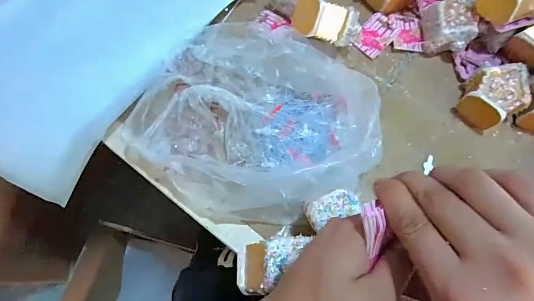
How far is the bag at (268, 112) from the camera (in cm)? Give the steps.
Opposite edges: (121, 131), (381, 131)
Physical size ~ 30.2 cm
Size in pixels = 381 - 121 = 260 px
Focal length ~ 340 px
Distance from the camera = focal length * physical size / size in pixels = 340 * 30.2 / 260 = 39.5 cm
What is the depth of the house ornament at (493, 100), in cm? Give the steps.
Opposite edges: (457, 102), (531, 102)
Physical size ~ 9.4 cm
Size in pixels = 531 - 457 = 74 px
Distance from the camera = focal length * physical size / size in pixels = 340 * 9.4 / 74 = 43.2 cm
